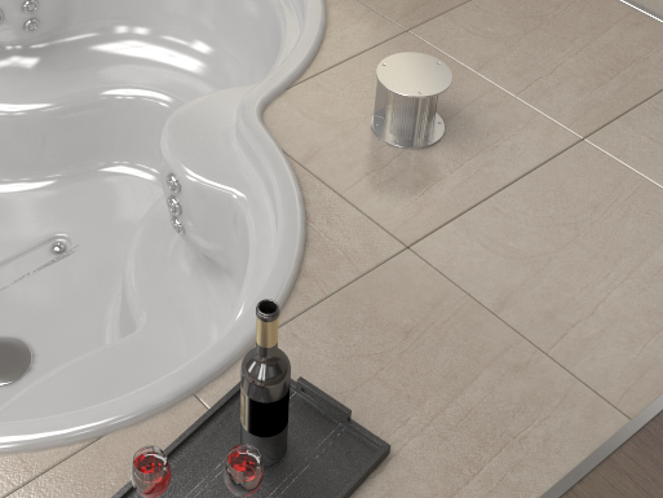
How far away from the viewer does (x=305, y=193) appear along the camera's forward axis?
2.17m

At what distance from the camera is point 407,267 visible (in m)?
2.05

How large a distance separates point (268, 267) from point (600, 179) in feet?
2.22

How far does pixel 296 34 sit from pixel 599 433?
1.24 meters

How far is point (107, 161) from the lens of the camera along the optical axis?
3.14 m

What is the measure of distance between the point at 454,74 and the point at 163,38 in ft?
3.21

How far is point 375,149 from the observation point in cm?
228

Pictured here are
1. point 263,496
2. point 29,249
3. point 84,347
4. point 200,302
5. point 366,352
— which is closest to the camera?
point 263,496

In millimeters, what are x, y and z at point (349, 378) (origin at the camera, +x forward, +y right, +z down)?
(1860, 28, 206)

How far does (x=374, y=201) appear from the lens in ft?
7.11

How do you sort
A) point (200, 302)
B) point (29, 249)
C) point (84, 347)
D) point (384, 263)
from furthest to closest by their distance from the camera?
point (29, 249) > point (84, 347) > point (200, 302) > point (384, 263)

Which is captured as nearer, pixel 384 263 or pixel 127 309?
pixel 384 263

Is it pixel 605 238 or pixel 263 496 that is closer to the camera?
pixel 263 496

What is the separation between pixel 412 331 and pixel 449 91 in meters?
0.69

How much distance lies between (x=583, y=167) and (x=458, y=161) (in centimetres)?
24

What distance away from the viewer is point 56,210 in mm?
3029

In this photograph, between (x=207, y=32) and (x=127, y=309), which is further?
(x=207, y=32)

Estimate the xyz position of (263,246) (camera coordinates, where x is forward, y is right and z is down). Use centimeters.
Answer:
(213, -13, -1)

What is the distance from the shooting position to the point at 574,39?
2.60m

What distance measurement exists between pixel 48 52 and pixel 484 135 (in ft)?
4.37

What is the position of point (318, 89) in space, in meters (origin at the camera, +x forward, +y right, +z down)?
(2.41, -0.03, -0.34)

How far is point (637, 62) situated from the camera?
2.55 metres

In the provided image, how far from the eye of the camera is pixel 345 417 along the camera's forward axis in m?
1.77
